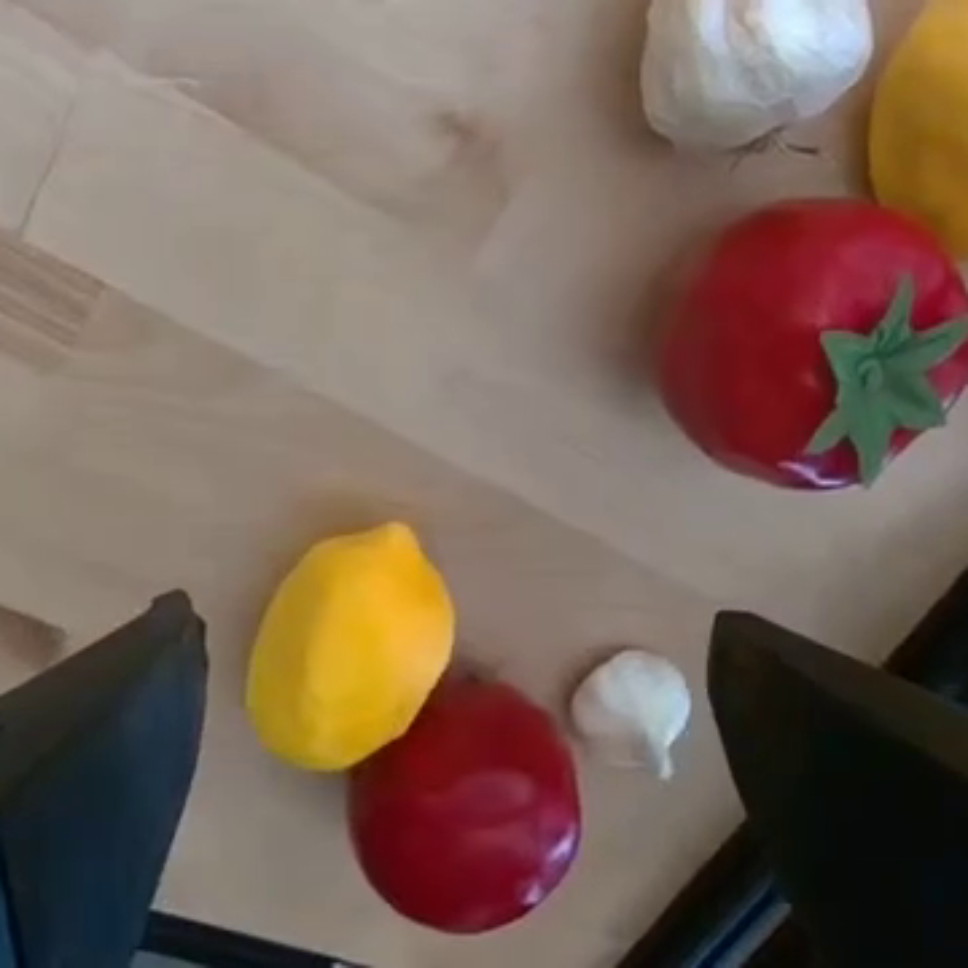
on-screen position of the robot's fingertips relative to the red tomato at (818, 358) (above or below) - Below.
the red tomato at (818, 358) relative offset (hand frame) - Right 8.1 cm, up 1.7 cm, forward 8.6 cm.
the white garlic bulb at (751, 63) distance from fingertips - 13.4 cm.
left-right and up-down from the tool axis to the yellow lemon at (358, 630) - Left 1.8 cm, down 5.2 cm.
